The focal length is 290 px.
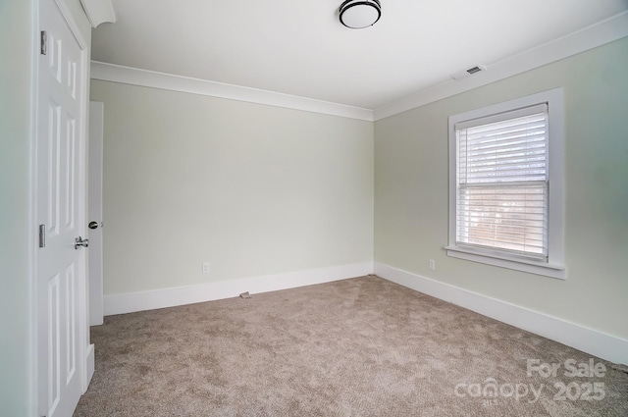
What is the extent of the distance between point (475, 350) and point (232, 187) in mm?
2913

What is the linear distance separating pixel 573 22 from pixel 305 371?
3231 millimetres

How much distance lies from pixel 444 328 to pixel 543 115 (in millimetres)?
2096

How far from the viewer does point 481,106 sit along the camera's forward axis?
3004 millimetres

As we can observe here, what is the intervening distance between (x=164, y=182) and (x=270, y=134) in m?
1.37

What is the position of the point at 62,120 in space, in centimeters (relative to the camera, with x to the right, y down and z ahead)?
(-127, -44, 145)

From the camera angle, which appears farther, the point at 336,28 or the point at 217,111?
the point at 217,111

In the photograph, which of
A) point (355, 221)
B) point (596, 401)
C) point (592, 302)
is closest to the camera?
point (596, 401)

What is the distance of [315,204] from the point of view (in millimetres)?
4055

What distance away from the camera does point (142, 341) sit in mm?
2398

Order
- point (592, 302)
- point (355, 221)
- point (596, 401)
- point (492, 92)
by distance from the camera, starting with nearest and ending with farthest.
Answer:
point (596, 401), point (592, 302), point (492, 92), point (355, 221)

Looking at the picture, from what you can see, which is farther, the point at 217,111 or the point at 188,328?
the point at 217,111

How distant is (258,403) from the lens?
170 cm

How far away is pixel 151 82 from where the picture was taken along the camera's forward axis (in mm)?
3055

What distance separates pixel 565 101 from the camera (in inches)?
94.3

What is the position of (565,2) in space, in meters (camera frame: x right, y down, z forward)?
(1.69, -1.38, 1.94)

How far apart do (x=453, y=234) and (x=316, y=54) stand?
2.42m

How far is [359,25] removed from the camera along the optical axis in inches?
83.3

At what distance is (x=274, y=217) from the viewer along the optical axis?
12.3ft

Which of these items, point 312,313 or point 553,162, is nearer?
point 553,162

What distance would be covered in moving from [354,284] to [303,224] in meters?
1.09

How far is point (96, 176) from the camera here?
8.71 feet

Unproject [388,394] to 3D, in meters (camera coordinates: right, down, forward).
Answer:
(0.46, 1.15, 1.78)
